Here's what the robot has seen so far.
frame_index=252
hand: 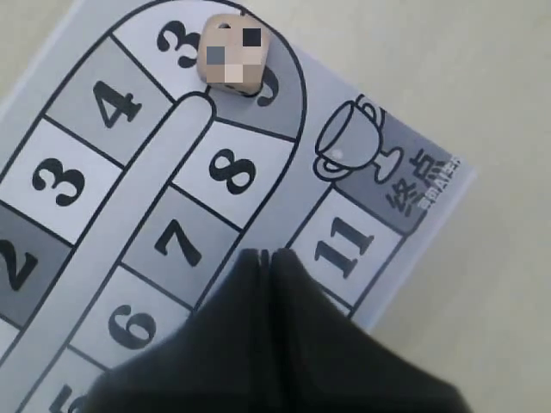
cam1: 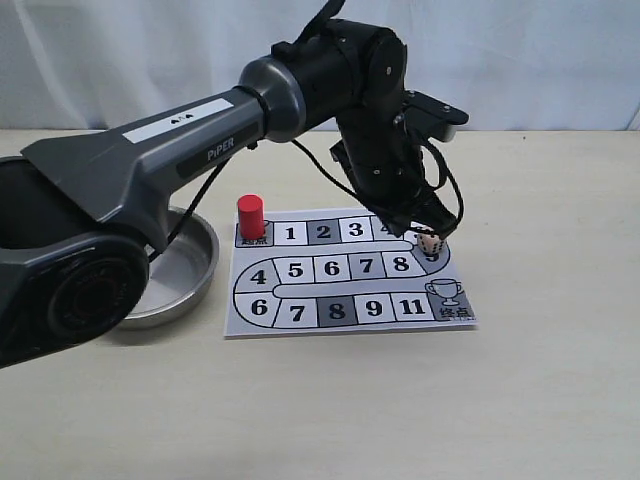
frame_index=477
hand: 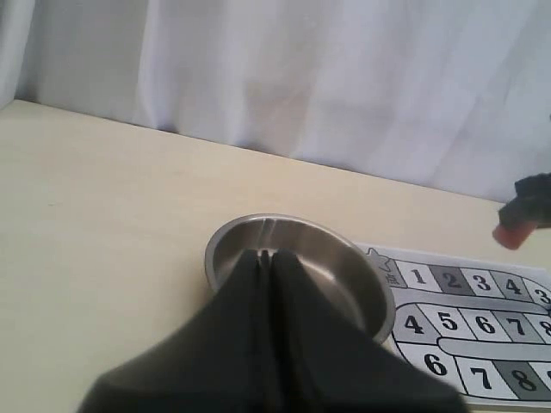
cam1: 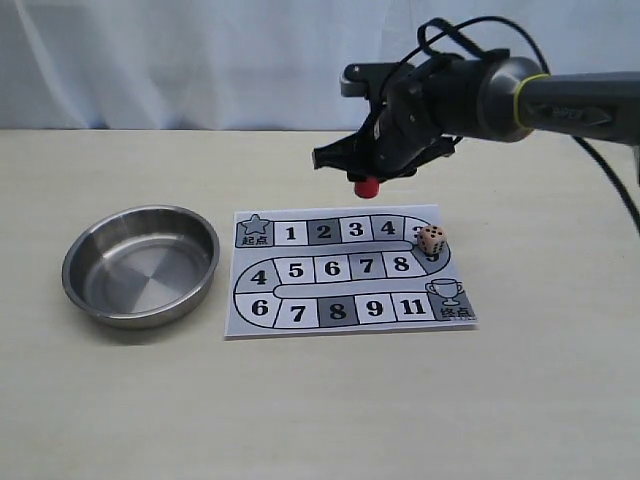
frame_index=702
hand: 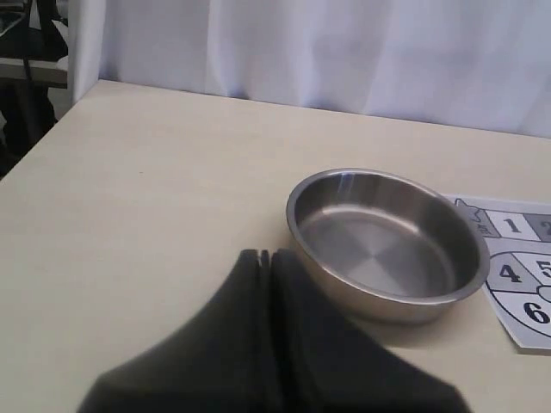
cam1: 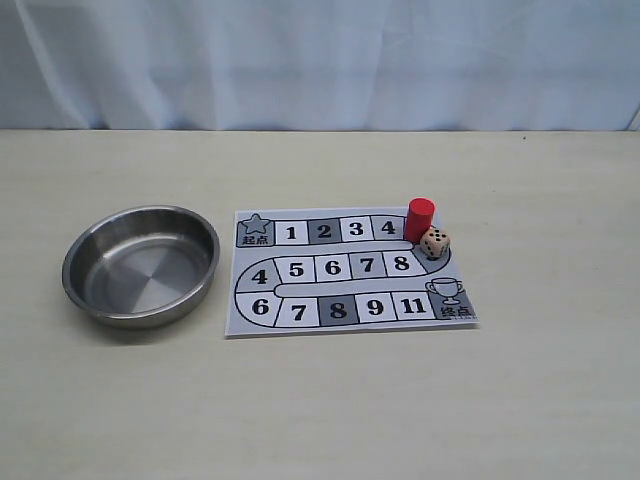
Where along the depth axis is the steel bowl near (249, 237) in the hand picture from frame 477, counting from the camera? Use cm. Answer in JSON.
{"answer_cm": 44.1}

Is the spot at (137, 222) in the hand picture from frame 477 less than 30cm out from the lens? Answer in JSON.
{"answer": false}

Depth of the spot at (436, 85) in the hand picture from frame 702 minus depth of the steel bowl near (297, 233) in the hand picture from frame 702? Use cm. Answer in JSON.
{"answer_cm": 30.0}

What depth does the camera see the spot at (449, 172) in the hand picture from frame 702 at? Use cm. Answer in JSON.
{"answer_cm": 56.2}

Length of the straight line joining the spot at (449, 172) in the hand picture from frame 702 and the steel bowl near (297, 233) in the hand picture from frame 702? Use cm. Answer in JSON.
{"answer_cm": 30.4}

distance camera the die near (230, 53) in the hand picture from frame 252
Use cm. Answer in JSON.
{"answer_cm": 18.3}

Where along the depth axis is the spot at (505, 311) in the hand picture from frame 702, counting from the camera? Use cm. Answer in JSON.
{"answer_cm": 37.1}

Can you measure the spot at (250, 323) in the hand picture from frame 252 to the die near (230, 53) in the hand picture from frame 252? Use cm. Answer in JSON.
{"answer_cm": 13.5}

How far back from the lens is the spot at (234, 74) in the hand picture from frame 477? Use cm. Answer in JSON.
{"answer_cm": 62.0}

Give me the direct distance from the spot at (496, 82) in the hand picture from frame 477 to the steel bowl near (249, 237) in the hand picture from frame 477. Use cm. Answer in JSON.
{"answer_cm": 47.6}

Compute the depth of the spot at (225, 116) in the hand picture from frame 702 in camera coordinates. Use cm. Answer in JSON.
{"answer_cm": 61.9}

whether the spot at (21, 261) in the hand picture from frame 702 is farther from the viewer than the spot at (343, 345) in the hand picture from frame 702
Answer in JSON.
{"answer": true}

